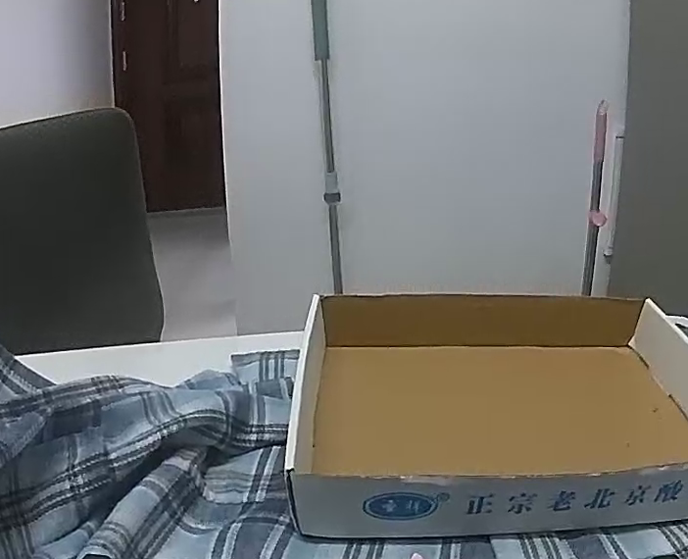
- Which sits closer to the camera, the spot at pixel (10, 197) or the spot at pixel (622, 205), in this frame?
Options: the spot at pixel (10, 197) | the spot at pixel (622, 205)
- the spot at pixel (10, 197)
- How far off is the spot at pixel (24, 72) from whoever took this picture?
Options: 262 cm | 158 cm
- 262 cm
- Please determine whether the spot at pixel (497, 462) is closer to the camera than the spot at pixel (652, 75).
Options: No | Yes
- Yes
